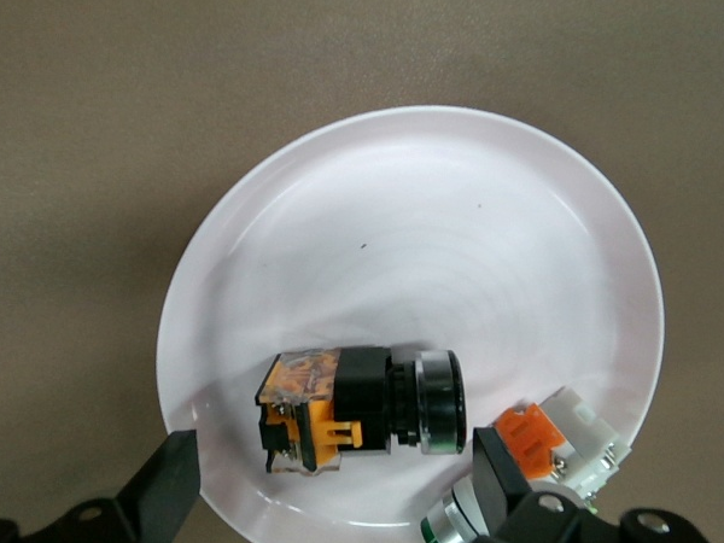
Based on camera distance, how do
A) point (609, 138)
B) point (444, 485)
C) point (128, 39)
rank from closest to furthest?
point (128, 39)
point (609, 138)
point (444, 485)

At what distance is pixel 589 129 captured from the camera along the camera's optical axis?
171mm

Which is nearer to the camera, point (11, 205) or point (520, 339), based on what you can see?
point (11, 205)

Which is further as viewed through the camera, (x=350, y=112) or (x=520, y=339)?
(x=520, y=339)

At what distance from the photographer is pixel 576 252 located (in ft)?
0.581

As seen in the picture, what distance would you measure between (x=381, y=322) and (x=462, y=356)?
0.036m

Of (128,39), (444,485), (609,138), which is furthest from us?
(444,485)

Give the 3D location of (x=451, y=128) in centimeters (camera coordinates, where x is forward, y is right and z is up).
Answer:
(15.4, 3.0, 4.7)

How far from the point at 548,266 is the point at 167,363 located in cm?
14.3

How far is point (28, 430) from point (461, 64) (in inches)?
8.19

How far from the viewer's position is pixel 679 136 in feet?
0.575

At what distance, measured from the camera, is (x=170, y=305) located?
0.500ft

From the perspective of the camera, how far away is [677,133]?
17.5cm

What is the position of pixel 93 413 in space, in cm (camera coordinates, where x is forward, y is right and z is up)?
(17.7, -10.2, -5.4)

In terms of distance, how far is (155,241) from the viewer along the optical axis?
0.165m

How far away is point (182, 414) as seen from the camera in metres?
0.165

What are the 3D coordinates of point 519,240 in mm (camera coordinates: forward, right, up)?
(176, 59, 12)

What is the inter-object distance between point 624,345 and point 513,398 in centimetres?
4.8

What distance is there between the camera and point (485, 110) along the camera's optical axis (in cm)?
16.6

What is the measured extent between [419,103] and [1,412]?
0.623 feet

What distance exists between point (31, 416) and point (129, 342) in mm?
47

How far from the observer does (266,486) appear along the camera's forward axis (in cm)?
18.5

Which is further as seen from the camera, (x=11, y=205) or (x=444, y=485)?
(x=444, y=485)
